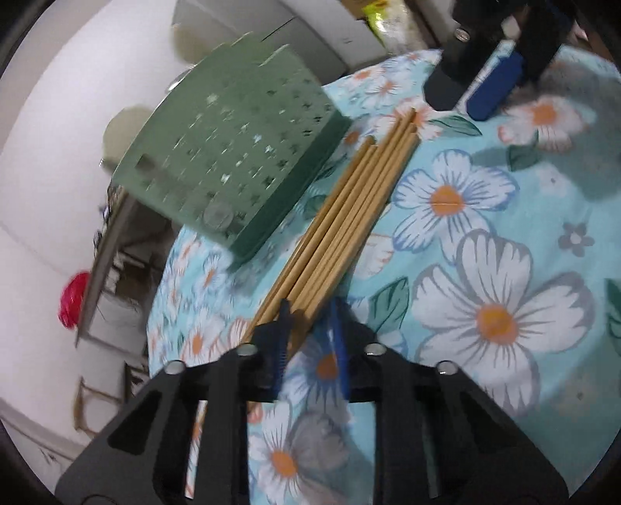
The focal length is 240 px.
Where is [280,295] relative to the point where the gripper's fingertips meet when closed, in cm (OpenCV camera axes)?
(-1.8, -0.7, 0.5)

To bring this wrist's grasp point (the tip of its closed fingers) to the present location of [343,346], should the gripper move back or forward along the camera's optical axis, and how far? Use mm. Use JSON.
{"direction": "back", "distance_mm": 52}

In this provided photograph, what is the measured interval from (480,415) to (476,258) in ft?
0.20

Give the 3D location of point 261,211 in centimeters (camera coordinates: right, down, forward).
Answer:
(-4.4, -3.0, 20.0)

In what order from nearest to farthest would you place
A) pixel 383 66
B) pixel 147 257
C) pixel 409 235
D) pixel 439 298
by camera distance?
pixel 439 298, pixel 409 235, pixel 383 66, pixel 147 257

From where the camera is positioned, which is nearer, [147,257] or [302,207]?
[302,207]

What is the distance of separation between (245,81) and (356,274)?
16.0 cm

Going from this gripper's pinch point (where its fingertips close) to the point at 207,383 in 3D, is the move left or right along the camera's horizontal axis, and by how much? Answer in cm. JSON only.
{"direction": "left", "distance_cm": 3.5}

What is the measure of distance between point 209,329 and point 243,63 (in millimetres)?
213

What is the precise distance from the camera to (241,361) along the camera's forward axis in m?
0.07

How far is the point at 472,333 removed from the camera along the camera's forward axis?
0.223 ft

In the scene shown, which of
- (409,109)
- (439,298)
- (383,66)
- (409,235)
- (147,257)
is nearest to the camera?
(439,298)

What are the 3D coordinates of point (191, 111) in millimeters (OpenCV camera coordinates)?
(-85, -96, 134)

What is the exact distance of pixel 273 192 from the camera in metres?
0.20

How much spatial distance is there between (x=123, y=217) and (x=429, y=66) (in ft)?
3.42

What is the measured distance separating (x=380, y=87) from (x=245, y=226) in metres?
0.20

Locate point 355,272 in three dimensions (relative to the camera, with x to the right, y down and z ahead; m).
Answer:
(0.022, 0.013, 0.120)

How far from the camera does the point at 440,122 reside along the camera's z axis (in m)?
0.13

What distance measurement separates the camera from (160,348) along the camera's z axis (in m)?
0.27

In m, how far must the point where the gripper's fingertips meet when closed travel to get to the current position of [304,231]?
0.06

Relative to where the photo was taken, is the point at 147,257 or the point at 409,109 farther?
the point at 147,257

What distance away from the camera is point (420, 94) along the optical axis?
0.15m

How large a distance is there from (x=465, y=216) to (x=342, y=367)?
0.08 meters

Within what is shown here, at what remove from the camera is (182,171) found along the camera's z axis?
151 millimetres

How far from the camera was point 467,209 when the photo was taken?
91 millimetres

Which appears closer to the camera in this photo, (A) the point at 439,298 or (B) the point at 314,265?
(A) the point at 439,298

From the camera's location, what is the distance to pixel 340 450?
0.07 meters
